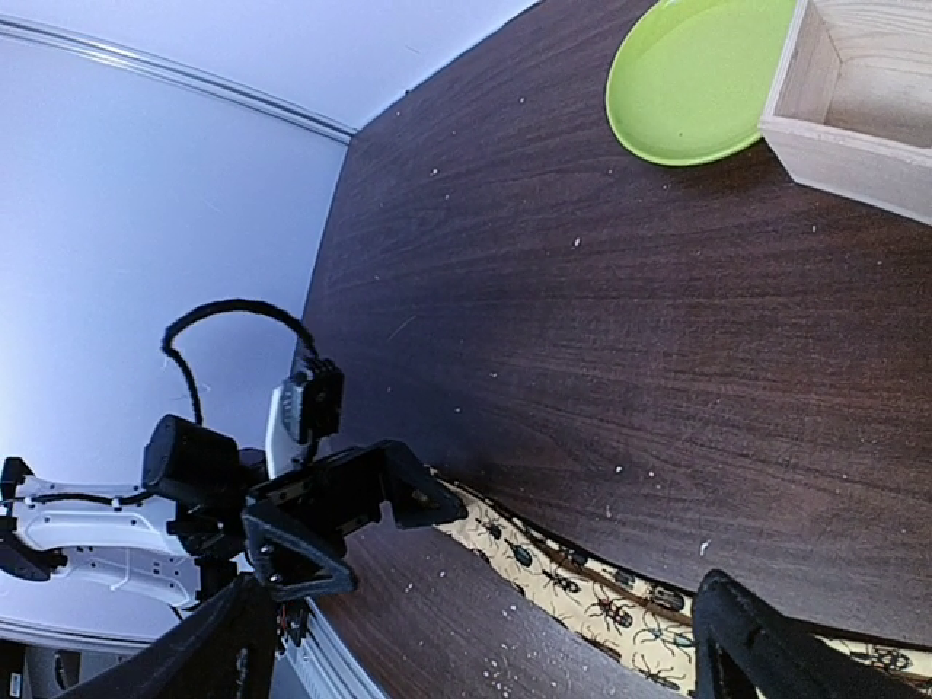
Suppose the planner flips the frame vertically. Which side, right or left, holds the fabric located at (635, 619)?
1: left
2: right
2
To put the wooden tray located at (826, 134) at the image centre by turning the camera, should the camera turn right or left?
1: left
2: right
2
Is the fabric located at (635, 619)'s pixel x-coordinate greater than half the image width?
1: no
2: yes
2
